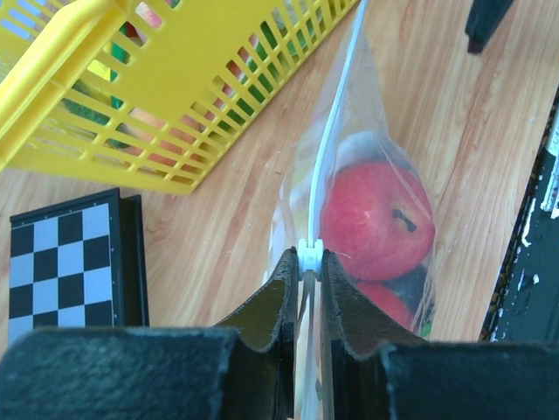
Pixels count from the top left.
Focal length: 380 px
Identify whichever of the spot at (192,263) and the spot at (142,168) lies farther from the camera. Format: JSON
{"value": "spot at (192,263)"}
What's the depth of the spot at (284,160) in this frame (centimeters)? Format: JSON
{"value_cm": 42.0}
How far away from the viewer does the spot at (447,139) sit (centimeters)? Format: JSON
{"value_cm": 36.1}
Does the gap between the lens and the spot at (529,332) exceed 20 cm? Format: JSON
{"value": true}
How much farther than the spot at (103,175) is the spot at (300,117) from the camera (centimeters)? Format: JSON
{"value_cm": 10.3}
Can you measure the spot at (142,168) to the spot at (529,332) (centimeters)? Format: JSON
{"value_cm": 37.3}
